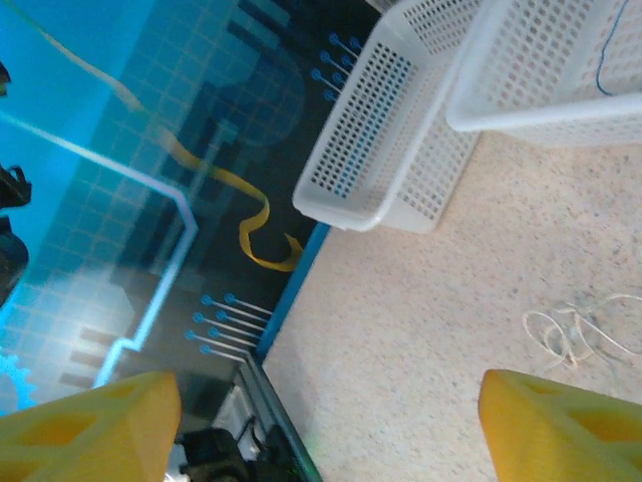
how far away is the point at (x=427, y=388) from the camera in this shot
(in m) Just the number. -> 0.397
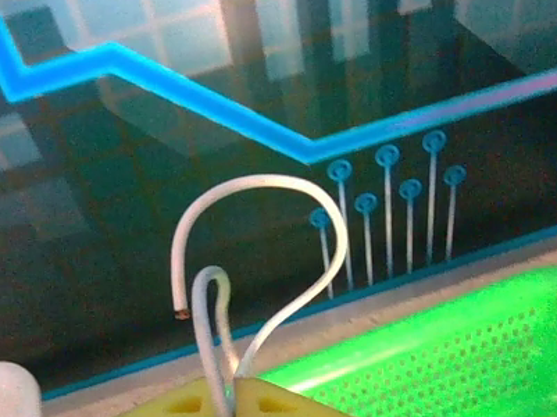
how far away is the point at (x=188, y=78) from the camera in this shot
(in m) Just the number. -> 0.322
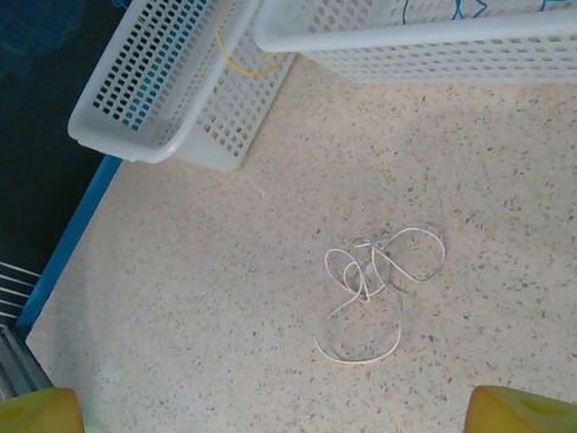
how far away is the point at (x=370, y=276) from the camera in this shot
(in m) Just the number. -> 0.362
